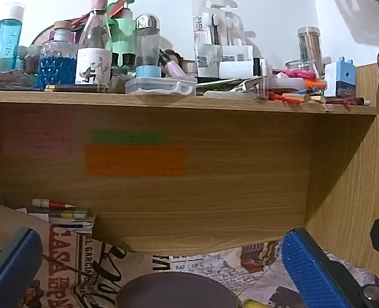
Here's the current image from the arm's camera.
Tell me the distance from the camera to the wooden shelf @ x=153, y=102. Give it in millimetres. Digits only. 364
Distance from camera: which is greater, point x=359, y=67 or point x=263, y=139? point x=263, y=139
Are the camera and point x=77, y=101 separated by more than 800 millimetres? No
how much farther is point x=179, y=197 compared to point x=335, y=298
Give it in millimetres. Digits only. 539
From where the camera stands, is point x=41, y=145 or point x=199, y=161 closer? point x=41, y=145
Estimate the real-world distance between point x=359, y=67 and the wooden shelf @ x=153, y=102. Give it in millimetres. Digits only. 428
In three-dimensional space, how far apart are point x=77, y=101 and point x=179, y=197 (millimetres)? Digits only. 334
